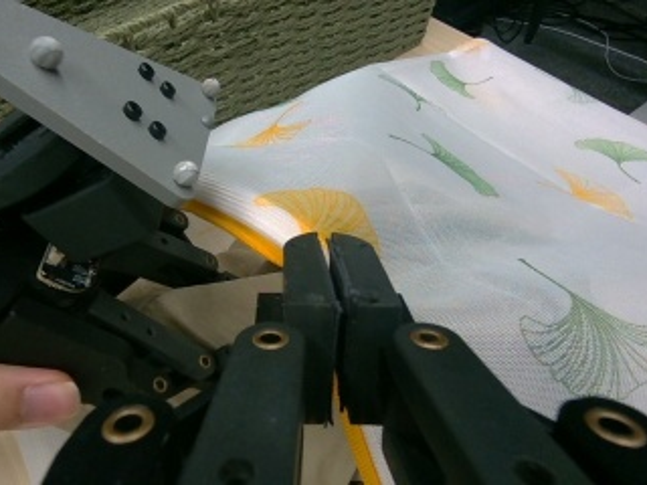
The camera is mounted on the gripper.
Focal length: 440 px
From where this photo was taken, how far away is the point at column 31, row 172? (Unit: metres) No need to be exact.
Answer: About 0.08 metres from the camera.
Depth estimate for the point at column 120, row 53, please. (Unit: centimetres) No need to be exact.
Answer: The camera is 9 centimetres from the point at column 120, row 53.
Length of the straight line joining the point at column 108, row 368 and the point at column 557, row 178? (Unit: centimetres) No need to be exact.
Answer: Approximately 33 centimetres.
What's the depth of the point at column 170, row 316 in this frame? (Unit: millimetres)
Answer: Somewhere near 172 millimetres.
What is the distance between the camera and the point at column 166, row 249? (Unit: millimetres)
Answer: About 166 millimetres.
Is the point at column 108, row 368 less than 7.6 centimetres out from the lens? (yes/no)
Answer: No.
